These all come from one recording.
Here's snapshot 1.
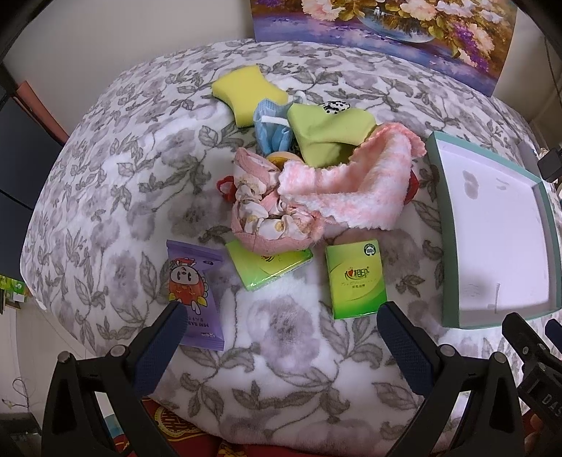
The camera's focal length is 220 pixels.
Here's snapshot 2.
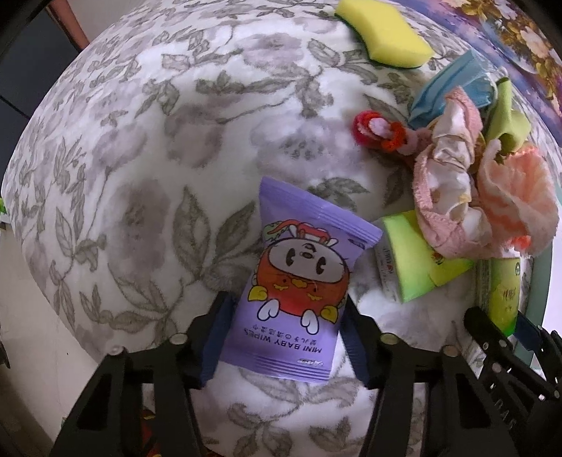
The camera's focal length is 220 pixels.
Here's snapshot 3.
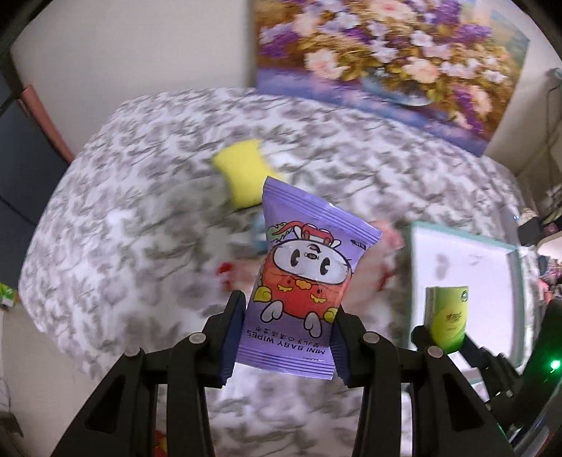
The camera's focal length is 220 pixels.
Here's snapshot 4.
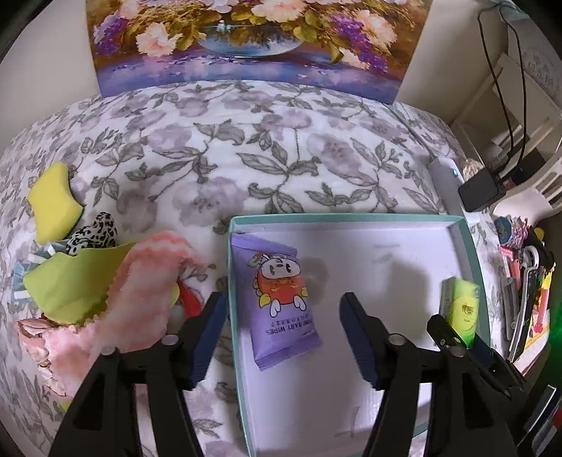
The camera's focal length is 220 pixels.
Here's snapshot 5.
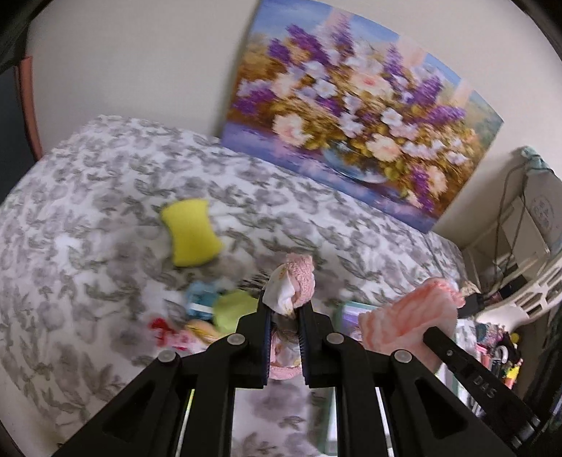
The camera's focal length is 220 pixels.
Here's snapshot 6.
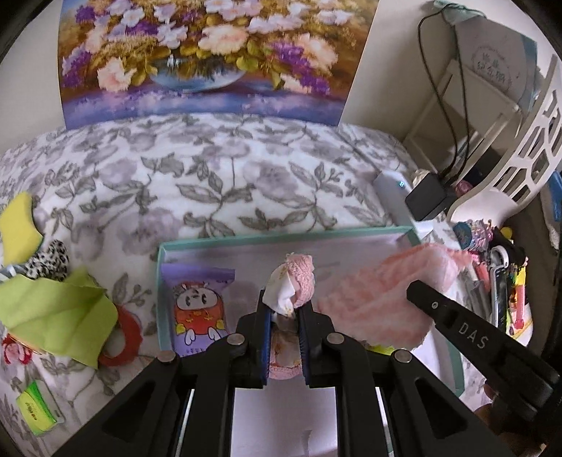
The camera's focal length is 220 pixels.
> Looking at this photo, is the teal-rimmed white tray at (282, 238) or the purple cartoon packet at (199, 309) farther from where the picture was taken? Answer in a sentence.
The teal-rimmed white tray is the farther one.
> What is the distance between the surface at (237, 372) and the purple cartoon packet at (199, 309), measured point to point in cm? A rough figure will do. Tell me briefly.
Just about 10 centimeters.
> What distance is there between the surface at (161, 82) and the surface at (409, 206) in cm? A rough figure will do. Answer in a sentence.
That's roughly 45 centimeters.
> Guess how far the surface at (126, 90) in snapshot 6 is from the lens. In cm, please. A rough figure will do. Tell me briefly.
Depth: 27 centimeters.
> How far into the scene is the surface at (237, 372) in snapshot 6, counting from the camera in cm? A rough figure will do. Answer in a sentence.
It's 6 centimeters away.
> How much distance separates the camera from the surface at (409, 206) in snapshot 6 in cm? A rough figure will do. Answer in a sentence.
The camera is 28 centimeters from the surface at (409, 206) in snapshot 6.
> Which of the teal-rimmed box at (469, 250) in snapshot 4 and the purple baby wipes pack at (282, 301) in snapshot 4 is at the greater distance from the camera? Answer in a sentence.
The farther one is the teal-rimmed box.
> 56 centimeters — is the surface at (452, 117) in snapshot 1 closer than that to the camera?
yes
